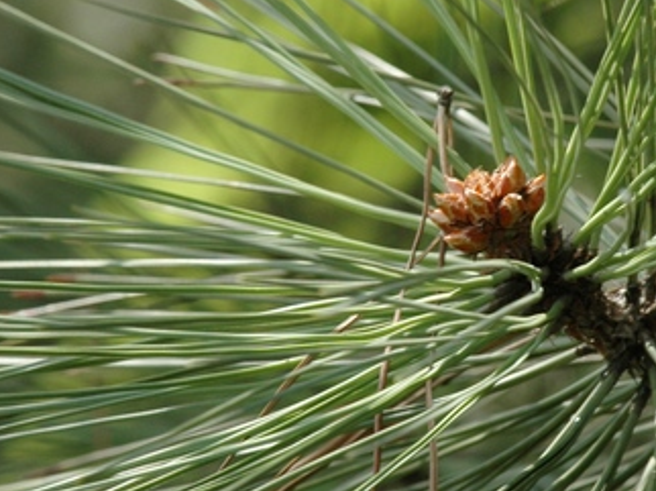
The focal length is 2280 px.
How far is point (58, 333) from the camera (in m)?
0.452
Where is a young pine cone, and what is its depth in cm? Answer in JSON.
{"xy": [489, 210], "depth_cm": 48.1}
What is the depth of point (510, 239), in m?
0.484
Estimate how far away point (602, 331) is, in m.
0.491
